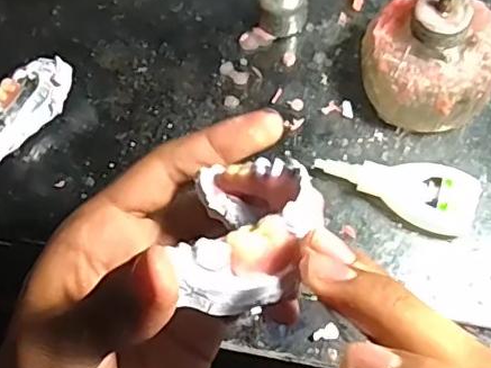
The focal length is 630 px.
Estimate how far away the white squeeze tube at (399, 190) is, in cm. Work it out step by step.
Opposite edges: (313, 161), (475, 214)
Actual span ≈ 9.3 cm
Apparent span = √((475 − 313)² + (214 − 161)²) = 170 px
Distance = focal length × actual span / apparent span = 630 × 9.3 / 170 = 34.5 cm
